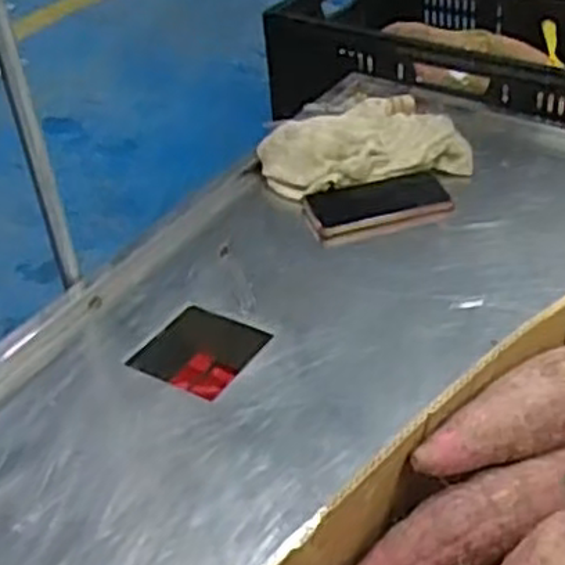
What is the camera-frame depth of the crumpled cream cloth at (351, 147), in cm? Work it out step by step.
Opposite edges: (261, 170), (467, 140)
Physical size parallel to the image plane ≈ 25.5 cm
Size in pixels = √((467 − 261)² + (170 − 140)²) = 208 px
Focal length ≈ 890 px
Depth = focal length × physical size / size in pixels = 890 × 25.5 / 208 = 109.1 cm
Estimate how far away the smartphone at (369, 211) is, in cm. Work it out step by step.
Opposite edges: (309, 219), (448, 192)
Physical size parallel to the image plane ≈ 16.1 cm
Size in pixels = √((448 − 309)² + (219 − 192)²) = 142 px
Depth = focal length × physical size / size in pixels = 890 × 16.1 / 142 = 100.9 cm
